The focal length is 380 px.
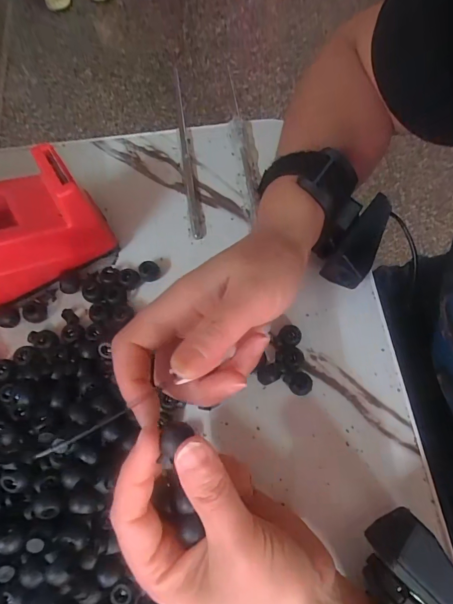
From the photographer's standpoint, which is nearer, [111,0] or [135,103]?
[135,103]

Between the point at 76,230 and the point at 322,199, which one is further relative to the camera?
the point at 76,230

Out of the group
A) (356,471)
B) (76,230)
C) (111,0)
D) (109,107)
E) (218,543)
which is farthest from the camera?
(111,0)

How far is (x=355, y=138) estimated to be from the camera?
29.9 centimetres

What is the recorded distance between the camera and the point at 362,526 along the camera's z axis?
22.0 centimetres

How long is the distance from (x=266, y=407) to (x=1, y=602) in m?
0.180

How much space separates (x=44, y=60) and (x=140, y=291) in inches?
53.49

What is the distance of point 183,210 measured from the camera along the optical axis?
1.052 ft

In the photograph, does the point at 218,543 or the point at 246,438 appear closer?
the point at 218,543

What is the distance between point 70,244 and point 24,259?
0.099ft

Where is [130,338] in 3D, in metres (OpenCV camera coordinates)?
(-0.045, 0.018, 0.180)

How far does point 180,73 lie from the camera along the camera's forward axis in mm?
1379

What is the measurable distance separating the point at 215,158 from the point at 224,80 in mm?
1184

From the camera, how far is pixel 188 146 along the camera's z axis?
1.134ft

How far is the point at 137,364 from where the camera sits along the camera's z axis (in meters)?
0.178

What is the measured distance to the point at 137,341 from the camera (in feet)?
0.592

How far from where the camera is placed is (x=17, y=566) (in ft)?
0.664

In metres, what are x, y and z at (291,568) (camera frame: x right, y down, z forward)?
(0.028, 0.114, 0.153)

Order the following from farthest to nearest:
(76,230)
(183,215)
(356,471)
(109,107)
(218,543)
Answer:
1. (109,107)
2. (183,215)
3. (76,230)
4. (356,471)
5. (218,543)

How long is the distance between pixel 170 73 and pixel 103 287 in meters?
1.250

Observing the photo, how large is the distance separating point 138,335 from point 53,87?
1370 millimetres

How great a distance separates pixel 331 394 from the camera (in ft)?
0.846

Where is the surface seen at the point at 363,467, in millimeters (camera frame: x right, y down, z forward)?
(90, 109, 238)
